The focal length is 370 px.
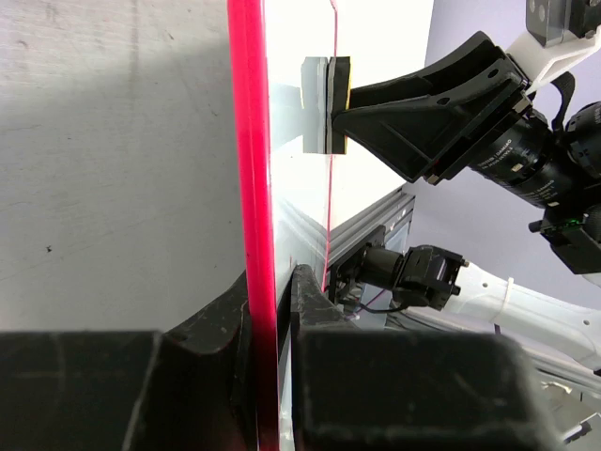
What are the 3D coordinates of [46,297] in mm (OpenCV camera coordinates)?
(-129, 36, 190)

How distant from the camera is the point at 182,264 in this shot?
270mm

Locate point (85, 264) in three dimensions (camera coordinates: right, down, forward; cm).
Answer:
(-11.6, 2.0, 20.5)

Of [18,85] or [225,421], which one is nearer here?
[225,421]

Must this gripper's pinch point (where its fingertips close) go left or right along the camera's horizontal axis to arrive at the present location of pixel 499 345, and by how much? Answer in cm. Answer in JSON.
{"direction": "right", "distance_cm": 2.5}

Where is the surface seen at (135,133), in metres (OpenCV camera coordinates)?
(-0.091, -0.055, 0.212)

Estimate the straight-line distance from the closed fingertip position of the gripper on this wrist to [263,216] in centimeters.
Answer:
7.3

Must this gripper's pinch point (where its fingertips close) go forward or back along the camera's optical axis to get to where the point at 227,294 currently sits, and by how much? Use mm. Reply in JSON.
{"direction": "back", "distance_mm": 44}

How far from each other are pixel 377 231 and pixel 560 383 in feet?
1.775

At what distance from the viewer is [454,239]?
31.75 inches

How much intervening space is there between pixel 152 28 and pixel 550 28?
0.241 m

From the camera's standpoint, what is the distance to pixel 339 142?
29.7cm

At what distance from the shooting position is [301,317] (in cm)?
8.8

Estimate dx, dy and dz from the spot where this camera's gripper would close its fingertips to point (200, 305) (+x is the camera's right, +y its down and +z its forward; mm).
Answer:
(-70, 45, 148)

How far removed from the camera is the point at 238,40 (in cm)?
6.5

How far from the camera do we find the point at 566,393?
847mm

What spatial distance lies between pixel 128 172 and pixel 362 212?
41.1 cm

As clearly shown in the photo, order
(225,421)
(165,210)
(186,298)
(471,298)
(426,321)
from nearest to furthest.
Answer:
(225,421) < (165,210) < (186,298) < (471,298) < (426,321)

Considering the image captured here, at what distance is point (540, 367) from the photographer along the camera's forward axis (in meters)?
0.764

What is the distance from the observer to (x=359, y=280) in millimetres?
594

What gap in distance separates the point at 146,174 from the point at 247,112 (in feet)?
0.576

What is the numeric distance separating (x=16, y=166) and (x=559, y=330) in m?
0.567

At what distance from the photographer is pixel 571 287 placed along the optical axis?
0.721 m

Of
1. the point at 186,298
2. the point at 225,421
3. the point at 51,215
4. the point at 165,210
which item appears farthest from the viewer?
the point at 186,298

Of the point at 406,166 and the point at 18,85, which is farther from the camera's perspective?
the point at 406,166

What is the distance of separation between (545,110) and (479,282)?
0.369 meters

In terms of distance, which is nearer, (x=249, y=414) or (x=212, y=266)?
(x=249, y=414)
